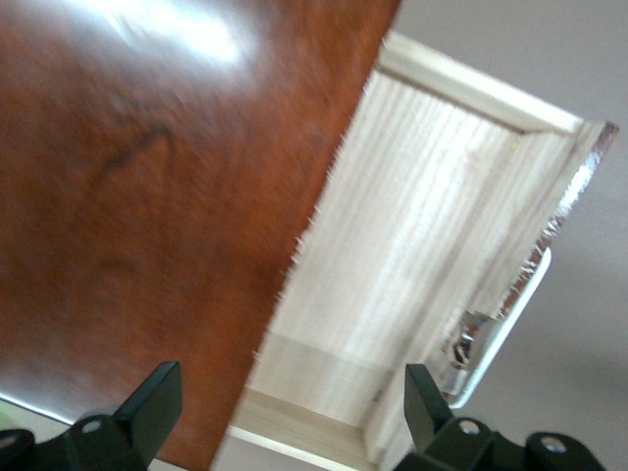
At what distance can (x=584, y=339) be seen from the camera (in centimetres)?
44.9

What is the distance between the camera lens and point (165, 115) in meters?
0.217

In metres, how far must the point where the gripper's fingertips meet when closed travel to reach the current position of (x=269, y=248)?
0.090

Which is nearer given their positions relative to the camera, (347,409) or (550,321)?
(347,409)

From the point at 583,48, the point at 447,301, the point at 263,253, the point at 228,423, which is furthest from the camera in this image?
the point at 583,48

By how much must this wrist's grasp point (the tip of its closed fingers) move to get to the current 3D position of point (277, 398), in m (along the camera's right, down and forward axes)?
(-0.028, 0.090, 0.198)

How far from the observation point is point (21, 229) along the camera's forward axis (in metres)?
0.240

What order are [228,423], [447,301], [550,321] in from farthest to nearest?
[550,321] → [447,301] → [228,423]

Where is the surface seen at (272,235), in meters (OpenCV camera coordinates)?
(-0.027, -0.003, 0.230)

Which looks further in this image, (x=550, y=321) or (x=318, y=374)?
(x=550, y=321)

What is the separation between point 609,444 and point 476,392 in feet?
0.596

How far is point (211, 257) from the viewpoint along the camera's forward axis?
236mm

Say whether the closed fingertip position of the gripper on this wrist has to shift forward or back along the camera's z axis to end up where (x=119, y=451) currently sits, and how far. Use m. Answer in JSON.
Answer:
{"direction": "back", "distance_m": 0.071}

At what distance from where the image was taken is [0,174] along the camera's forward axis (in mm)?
232

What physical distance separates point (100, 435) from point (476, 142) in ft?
0.975

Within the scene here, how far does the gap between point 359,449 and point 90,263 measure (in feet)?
0.886

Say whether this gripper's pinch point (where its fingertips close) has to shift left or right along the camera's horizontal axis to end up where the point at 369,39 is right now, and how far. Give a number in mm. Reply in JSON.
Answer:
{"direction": "right", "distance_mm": 38}

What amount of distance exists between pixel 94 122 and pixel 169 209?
0.214 ft

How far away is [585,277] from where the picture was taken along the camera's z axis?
17.02 inches

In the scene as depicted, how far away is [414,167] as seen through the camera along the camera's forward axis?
304 mm

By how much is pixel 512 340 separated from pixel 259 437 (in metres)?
0.321

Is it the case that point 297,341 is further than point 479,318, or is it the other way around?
point 297,341

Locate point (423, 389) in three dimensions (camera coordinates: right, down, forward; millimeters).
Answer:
(36, 51, 128)

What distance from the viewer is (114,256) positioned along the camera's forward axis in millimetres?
240

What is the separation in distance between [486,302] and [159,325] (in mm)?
227

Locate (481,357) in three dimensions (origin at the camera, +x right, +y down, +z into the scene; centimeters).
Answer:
(11.8, 8.5, 27.2)

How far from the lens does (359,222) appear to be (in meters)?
0.318
